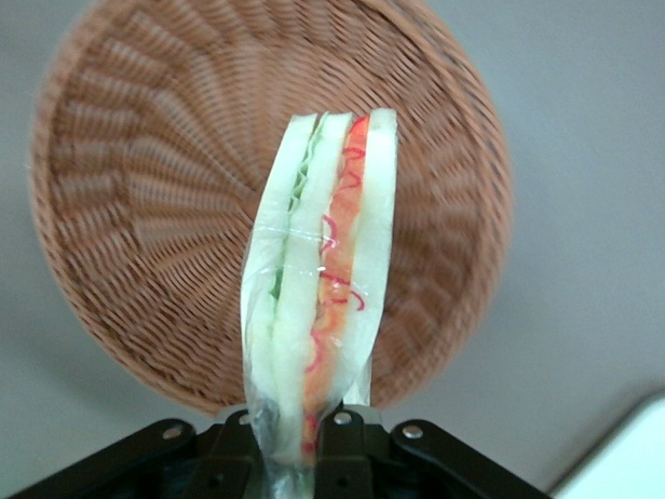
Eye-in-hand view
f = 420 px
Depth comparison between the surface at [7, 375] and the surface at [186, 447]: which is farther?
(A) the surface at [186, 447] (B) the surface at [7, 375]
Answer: B
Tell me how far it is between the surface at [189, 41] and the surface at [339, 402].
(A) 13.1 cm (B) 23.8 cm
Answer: B
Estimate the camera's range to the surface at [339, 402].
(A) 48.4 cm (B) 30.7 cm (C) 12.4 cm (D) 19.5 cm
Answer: C
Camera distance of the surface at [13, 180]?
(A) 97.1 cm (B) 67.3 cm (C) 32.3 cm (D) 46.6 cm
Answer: C
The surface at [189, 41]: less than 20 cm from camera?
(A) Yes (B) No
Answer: B
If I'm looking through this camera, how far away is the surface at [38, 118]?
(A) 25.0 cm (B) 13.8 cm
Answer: A
